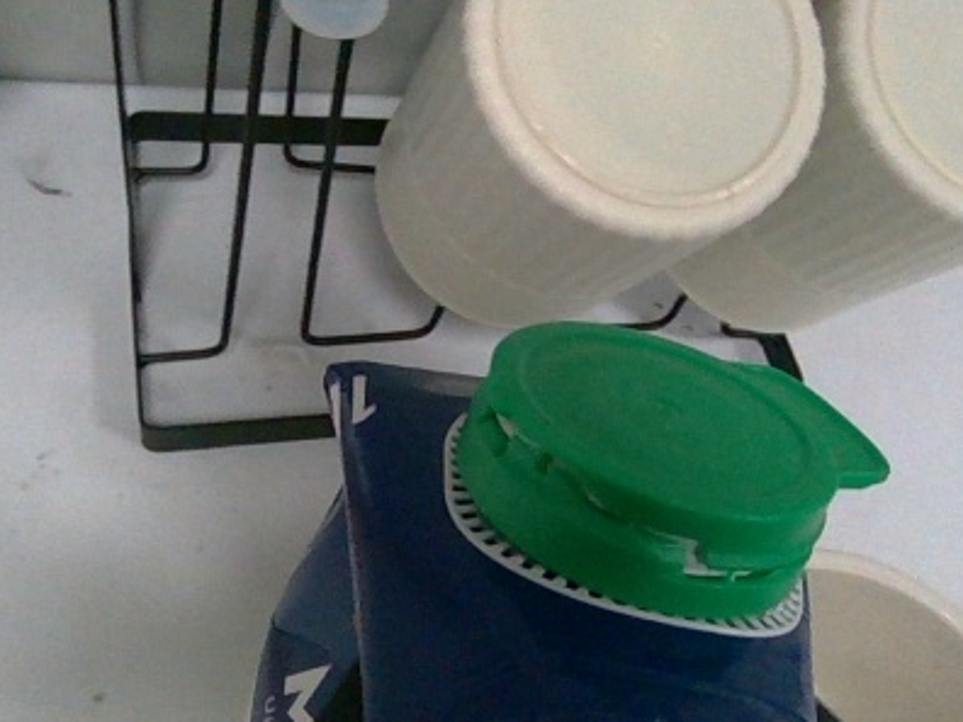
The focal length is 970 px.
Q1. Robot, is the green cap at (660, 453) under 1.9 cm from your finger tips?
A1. no

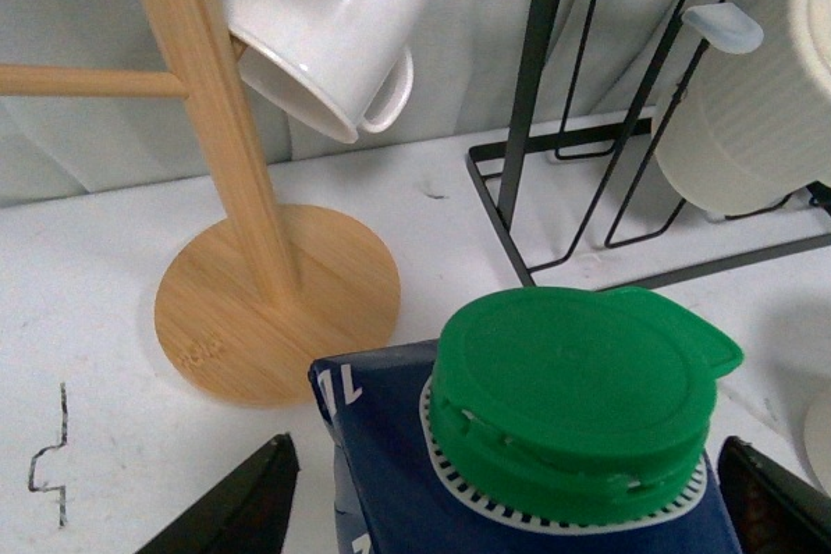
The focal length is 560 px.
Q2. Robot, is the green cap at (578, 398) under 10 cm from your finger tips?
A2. yes

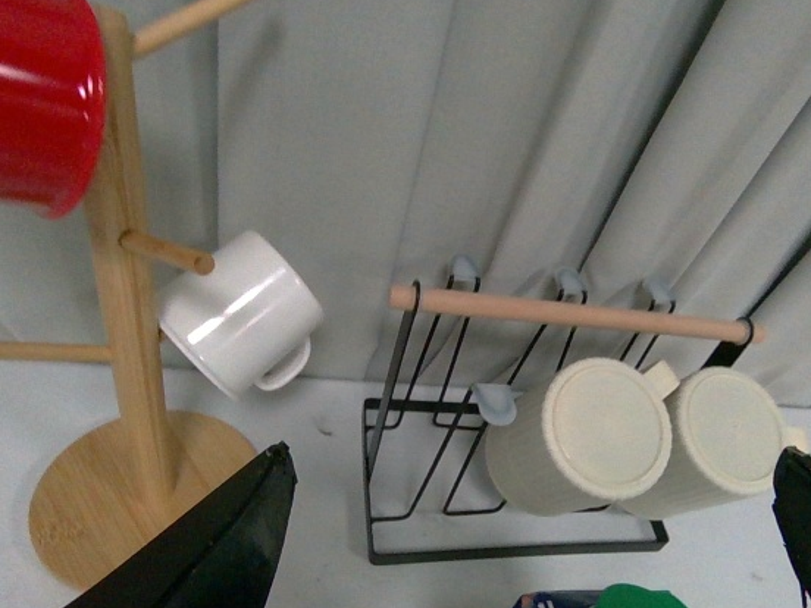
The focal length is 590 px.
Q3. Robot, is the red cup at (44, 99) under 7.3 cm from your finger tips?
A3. no

